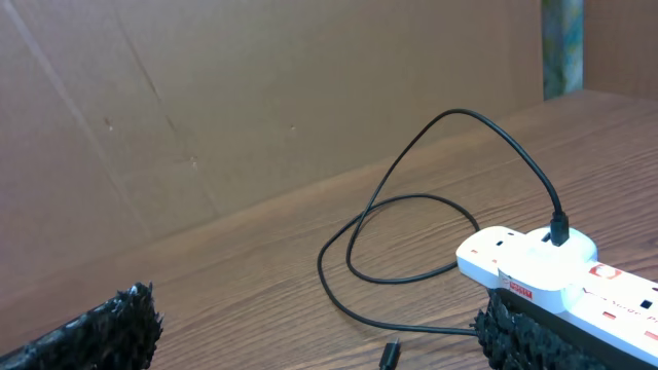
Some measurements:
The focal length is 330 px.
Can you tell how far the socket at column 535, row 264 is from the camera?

25.0 centimeters

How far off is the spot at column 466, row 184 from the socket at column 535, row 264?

23.5 centimeters

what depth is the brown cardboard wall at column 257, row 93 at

57.6 centimeters

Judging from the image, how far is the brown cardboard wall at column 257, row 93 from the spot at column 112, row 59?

23.4 centimeters

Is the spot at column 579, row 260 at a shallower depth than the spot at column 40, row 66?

Yep

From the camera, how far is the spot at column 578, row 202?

36.7 centimeters

